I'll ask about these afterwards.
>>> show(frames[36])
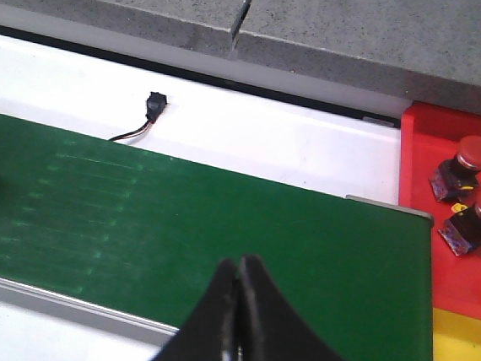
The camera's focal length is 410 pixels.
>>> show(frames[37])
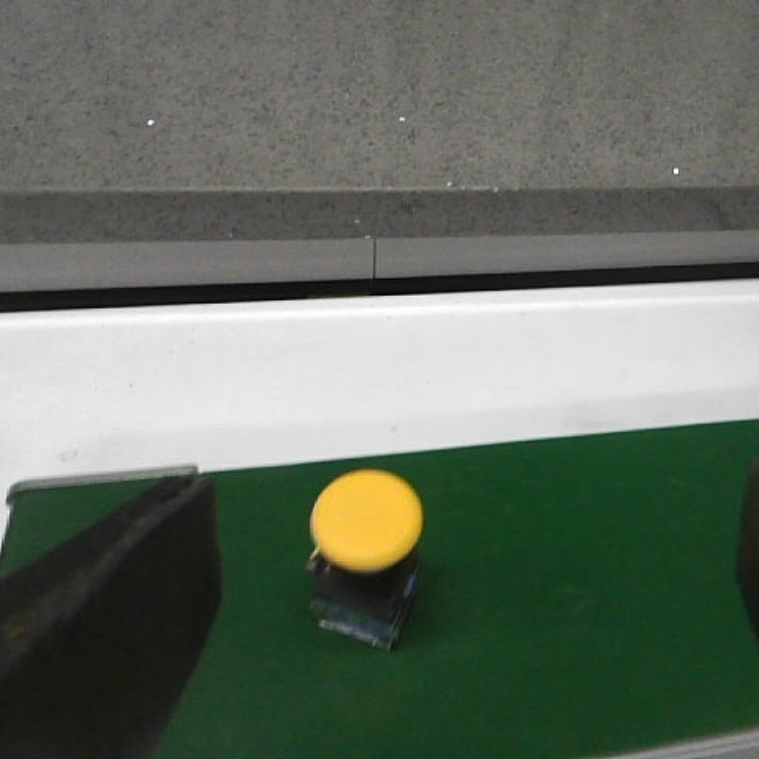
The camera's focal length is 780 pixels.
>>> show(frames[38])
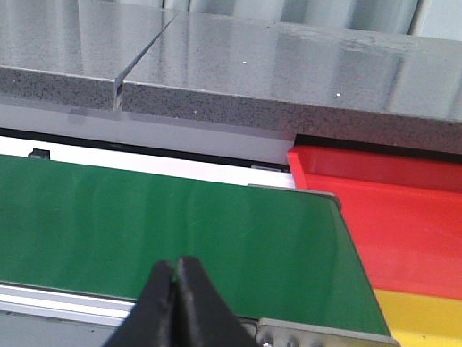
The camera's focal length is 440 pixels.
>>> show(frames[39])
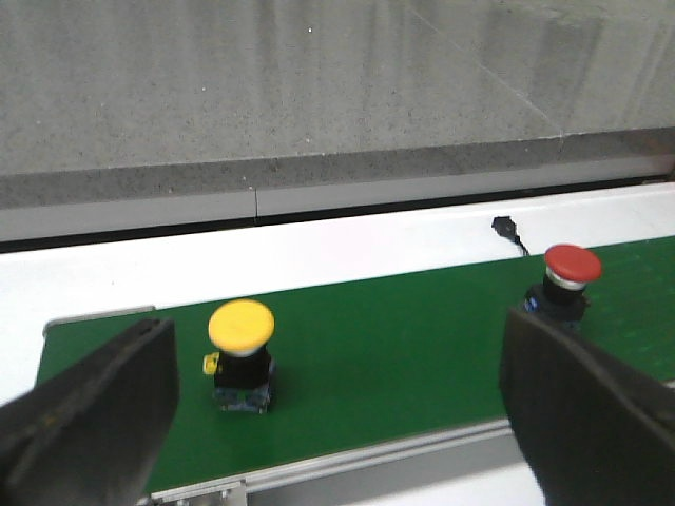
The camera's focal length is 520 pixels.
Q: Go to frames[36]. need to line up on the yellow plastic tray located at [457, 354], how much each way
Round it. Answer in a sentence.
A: The alignment correction needed for the yellow plastic tray located at [457, 354] in the gripper frame is 19cm right and 19cm down.
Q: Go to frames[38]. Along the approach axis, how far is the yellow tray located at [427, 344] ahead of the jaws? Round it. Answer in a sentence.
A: The gripper's remaining advance to be level with the yellow tray located at [427, 344] is 16cm.
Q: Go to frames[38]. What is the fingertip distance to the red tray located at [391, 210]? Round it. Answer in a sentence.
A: Measured at the fingertips, my distance to the red tray located at [391, 210] is 44cm.
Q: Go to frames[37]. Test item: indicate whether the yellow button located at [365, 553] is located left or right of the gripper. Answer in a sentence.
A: Horizontally, the yellow button located at [365, 553] is offset from the gripper to the left.
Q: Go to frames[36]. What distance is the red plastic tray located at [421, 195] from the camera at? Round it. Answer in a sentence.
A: From the lens, the red plastic tray located at [421, 195] is about 45cm away.
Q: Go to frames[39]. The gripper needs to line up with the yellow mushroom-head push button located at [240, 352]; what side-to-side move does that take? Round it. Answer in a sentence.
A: To line the gripper up with the yellow mushroom-head push button located at [240, 352], it needs to move 6cm left.
